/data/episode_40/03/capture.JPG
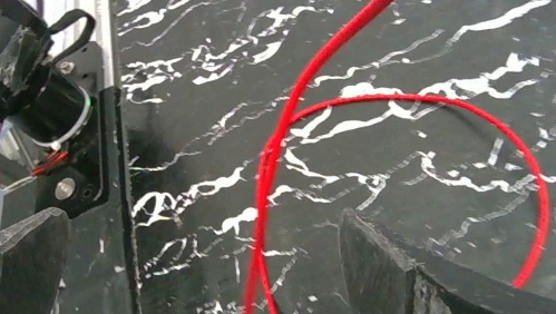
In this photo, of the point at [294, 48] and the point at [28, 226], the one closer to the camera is the point at [28, 226].
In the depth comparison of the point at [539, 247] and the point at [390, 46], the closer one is the point at [539, 247].
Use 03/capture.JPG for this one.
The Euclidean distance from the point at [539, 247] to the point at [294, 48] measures 21.7 cm.
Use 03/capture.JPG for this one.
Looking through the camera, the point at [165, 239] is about 33.3 cm away.
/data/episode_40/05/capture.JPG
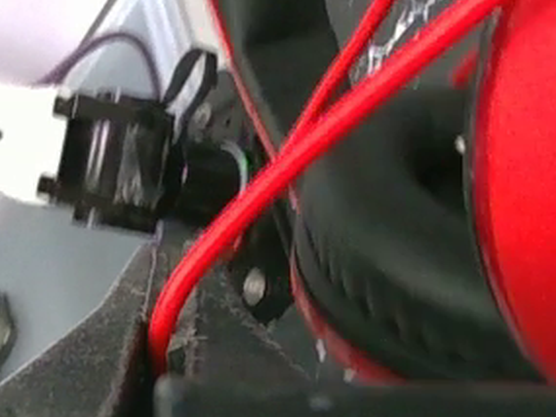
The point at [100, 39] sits 80.5 cm from the camera.
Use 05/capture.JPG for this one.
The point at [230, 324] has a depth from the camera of 10.4 cm.
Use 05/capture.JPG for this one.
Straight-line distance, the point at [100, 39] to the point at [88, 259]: 21.7 cm.
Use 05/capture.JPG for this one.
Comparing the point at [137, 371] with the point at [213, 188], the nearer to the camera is the point at [137, 371].
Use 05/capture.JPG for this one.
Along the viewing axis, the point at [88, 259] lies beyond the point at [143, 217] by 24.4 cm.
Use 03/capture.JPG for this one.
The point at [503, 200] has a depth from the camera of 27.0 cm.
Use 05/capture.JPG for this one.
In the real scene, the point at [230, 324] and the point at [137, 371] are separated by 1.8 cm, point to point.
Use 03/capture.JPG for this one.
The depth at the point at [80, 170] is 39.5 cm.
